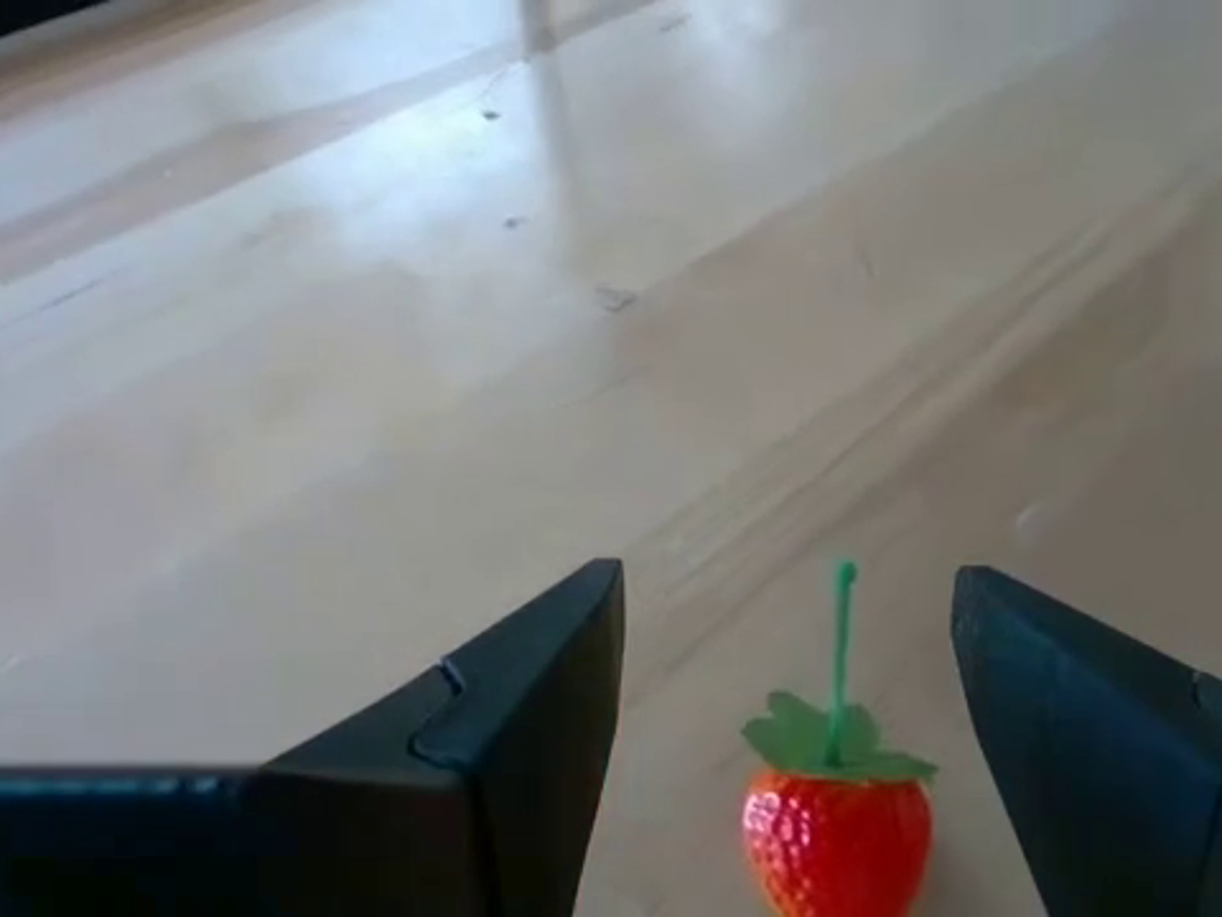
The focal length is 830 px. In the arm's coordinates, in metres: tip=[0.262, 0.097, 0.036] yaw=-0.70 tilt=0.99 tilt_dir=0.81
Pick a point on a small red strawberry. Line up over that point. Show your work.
Small red strawberry: pixel (836, 829)
Spot straight below the gripper: (754, 697)
Offset right in the picture ≈ 0.008 m
Offset up in the picture ≈ -0.025 m
Picture right, in the arm's axes = (cos(yaw), sin(yaw)) = (cos(-0.70), sin(-0.70)) = (0.765, -0.644)
Picture up, in the arm's axes = (-sin(yaw), cos(yaw)) = (0.644, 0.765)
Move = offset right · picture right + offset up · picture up = 0.008 · (0.765, -0.644) + (-0.025) · (0.644, 0.765) = (-0.010, -0.024) m
Target = tip + move = (0.262, 0.097) + (-0.010, -0.024) = (0.252, 0.073) m
Length of the move = √((-0.010)² + (-0.024)²) = 0.026 m
Lined up already (within 0.02 m)? 0.026 ≥ 0.02, so no
